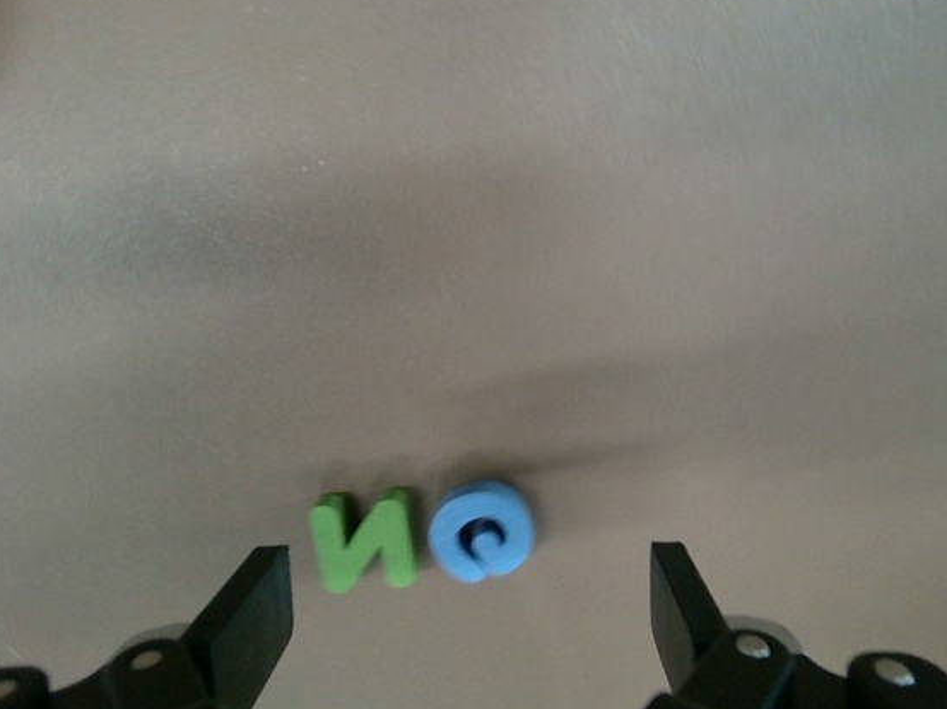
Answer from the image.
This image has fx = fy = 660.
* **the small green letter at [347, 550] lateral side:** Left.
